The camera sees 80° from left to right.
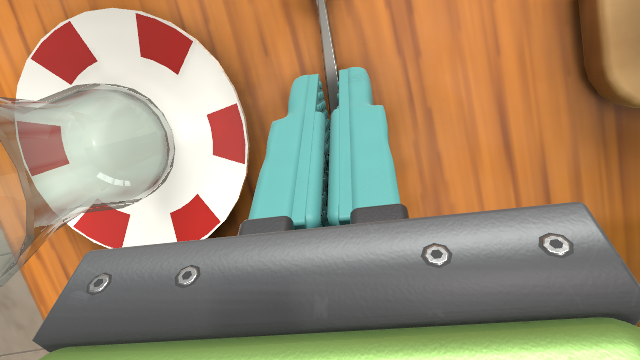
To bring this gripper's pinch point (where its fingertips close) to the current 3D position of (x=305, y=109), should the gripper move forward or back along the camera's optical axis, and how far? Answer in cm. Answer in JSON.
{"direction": "back", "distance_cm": 2.7}

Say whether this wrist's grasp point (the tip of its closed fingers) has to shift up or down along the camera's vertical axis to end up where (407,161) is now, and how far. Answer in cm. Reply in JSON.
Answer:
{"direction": "down", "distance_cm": 2.3}

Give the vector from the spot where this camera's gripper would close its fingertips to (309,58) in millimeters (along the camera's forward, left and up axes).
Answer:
(3, 10, 19)

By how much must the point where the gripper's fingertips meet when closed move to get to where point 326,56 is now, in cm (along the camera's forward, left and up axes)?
(-0.1, 0.3, 1.8)

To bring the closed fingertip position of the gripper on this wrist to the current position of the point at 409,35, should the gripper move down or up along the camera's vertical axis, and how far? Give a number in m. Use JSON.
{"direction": "up", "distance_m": 0.026}

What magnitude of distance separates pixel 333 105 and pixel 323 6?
0.037 m

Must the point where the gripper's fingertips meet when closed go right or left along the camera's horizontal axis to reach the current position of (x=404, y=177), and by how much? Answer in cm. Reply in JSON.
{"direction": "right", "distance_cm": 3.0}

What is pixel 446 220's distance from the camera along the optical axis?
6.6 cm

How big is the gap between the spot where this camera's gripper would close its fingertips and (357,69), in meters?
0.019

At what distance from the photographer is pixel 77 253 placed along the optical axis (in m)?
0.191

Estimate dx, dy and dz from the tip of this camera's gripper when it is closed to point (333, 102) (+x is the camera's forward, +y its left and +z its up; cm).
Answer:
(0.3, 0.0, 0.1)

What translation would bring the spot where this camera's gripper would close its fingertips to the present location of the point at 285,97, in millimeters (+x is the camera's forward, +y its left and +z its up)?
(8, 20, 4)

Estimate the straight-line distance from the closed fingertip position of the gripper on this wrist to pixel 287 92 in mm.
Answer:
22

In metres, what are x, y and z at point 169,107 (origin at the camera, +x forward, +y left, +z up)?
(0.161, 0.064, 0.031)

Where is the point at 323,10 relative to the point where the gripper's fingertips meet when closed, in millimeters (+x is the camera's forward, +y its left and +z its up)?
(-5, 5, 34)

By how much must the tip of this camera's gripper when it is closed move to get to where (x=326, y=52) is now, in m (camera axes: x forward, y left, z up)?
(-0.002, 0.003, 0.020)

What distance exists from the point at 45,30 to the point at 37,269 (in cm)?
11.9

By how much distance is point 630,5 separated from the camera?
0.122m

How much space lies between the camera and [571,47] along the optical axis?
5.54 inches
